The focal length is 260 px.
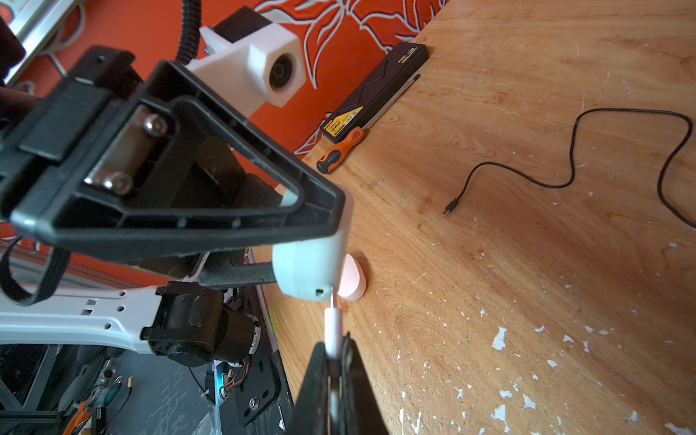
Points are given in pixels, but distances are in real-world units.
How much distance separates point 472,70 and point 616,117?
0.217 meters

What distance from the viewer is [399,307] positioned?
1.018 ft

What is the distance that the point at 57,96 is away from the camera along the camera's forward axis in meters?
0.078

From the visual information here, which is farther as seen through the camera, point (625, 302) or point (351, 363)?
point (625, 302)

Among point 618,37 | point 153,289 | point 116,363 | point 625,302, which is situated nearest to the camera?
point 625,302

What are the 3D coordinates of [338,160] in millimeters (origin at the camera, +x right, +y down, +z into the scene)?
(-19, -104, 495)

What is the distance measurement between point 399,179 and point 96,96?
36.7 cm

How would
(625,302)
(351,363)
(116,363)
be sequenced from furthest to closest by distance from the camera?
(116,363) > (625,302) > (351,363)

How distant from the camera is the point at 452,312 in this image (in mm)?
280

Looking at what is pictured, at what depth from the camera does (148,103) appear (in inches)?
3.08

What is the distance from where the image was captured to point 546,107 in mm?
335

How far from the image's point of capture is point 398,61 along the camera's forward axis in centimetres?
53.1

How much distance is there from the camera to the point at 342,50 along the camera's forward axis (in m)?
0.571

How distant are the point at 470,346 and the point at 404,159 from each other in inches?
10.39

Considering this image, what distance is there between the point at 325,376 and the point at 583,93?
418 mm

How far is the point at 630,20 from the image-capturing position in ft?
1.089

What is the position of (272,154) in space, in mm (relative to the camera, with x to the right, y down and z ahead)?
(-28, -22, 92)

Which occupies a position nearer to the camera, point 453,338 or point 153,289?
point 453,338

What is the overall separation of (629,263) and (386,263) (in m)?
0.221

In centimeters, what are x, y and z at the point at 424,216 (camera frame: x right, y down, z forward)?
(10.2, -0.3, 35.3)

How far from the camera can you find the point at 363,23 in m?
0.565

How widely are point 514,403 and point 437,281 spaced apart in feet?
0.372

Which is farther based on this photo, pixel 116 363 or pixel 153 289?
pixel 116 363
